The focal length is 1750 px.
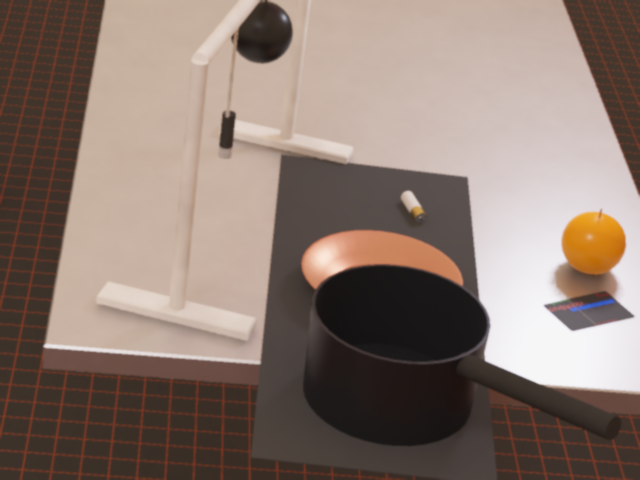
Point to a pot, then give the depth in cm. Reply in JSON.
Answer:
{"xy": [412, 332], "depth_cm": 175.1}

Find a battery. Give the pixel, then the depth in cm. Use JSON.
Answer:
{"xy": [227, 135], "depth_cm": 179.7}

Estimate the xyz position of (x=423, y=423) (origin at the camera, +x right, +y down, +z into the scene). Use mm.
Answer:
(95, 169, 1617)

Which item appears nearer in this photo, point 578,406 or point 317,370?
point 578,406

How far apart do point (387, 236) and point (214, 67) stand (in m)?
0.479

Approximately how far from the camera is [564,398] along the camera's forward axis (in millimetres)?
1520

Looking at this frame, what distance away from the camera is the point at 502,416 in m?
2.804

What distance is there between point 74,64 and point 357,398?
2.249 meters

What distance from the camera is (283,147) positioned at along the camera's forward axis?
210.4 centimetres

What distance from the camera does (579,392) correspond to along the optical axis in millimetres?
1750

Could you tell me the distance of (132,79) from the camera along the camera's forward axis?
222.4 centimetres

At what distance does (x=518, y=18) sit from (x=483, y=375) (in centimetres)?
108.0

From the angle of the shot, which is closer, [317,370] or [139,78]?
[317,370]

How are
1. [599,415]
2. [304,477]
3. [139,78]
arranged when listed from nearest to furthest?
1. [599,415]
2. [139,78]
3. [304,477]

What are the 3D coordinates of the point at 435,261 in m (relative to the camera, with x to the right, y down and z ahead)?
(0.124, 0.023, 1.888)

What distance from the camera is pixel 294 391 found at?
1681mm

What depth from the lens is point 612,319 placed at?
6.115ft

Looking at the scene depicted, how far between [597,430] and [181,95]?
88.9 centimetres

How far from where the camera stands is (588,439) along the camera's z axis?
2779 mm
